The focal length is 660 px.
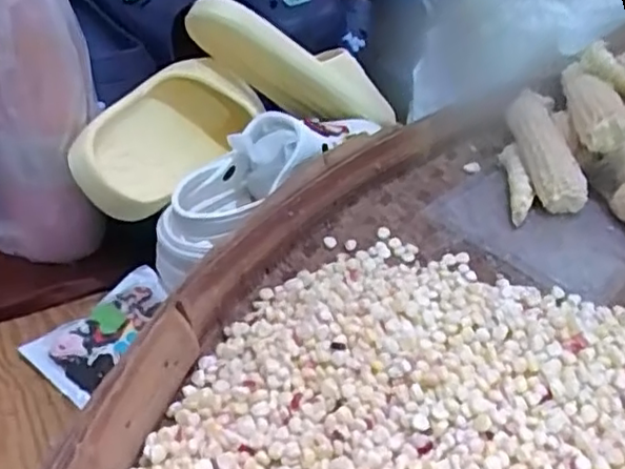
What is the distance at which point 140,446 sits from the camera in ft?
1.214

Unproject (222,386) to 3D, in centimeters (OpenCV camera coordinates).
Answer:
(-5.6, 9.5, 41.3)

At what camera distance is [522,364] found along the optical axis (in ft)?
1.397

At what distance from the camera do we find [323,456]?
374mm

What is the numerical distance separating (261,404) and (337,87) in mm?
333

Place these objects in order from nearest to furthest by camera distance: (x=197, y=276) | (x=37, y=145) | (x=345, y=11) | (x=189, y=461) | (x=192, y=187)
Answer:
(x=189, y=461)
(x=197, y=276)
(x=37, y=145)
(x=192, y=187)
(x=345, y=11)

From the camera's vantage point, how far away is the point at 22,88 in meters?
0.439

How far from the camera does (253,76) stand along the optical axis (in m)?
0.641

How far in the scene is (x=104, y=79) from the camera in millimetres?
597

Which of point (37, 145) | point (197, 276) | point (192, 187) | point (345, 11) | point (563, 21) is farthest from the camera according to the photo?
point (345, 11)

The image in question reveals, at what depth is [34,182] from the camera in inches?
19.39

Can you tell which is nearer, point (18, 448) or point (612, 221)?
point (18, 448)

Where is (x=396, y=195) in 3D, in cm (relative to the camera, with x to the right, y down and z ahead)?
(7.3, -3.4, 57.9)

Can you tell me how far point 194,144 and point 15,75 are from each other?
168 mm

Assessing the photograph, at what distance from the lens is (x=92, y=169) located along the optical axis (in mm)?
473

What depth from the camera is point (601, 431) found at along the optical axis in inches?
15.53

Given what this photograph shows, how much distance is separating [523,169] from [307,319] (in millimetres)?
258

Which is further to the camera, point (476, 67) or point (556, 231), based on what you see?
point (476, 67)

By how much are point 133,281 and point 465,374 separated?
0.268 metres

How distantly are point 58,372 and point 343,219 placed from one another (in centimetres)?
24.5

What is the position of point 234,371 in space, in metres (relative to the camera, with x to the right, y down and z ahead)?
(-0.050, 0.087, 0.419)

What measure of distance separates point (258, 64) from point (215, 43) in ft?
0.147

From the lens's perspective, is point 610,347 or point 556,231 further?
point 556,231
